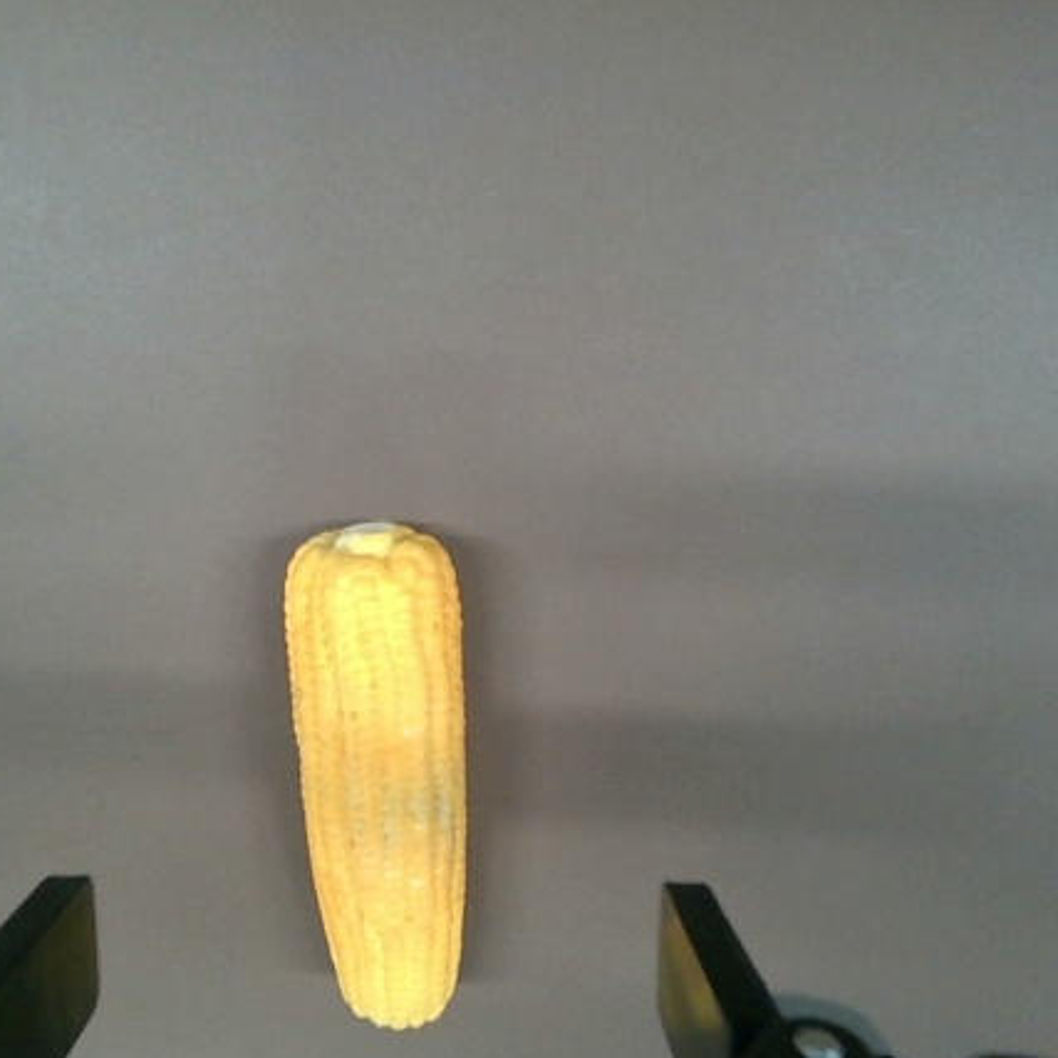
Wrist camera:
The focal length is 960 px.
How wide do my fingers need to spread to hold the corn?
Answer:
4.7 centimeters.
